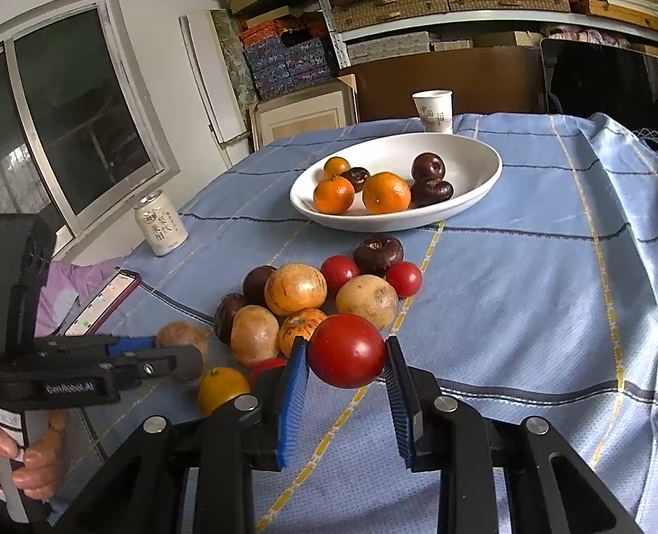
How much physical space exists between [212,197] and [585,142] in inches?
26.60

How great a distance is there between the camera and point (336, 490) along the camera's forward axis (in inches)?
5.03

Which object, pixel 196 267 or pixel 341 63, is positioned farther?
pixel 341 63

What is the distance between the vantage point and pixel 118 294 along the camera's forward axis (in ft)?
1.220

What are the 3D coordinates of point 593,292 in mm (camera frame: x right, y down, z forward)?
(194, 19, 165)

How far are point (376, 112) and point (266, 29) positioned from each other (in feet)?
2.800

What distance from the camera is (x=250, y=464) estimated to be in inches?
2.52

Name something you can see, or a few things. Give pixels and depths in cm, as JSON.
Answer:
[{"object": "phone", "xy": [102, 302], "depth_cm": 36.8}, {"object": "paper cup", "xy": [433, 111], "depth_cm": 46.4}, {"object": "red tomato", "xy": [346, 350], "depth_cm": 11.0}, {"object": "white oval bowl", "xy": [471, 172], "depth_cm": 33.8}]

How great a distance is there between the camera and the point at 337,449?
5.85 inches

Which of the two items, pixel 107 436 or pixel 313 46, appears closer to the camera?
pixel 107 436

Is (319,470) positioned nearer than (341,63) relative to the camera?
Yes

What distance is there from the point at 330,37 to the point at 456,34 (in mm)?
600

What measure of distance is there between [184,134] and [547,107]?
1.661 metres

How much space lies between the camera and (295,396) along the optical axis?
0.092m

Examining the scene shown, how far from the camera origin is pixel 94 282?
0.737 m

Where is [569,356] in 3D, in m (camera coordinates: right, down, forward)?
(0.146, 0.055, 0.141)

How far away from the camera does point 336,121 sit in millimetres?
1362

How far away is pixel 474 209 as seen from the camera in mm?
291
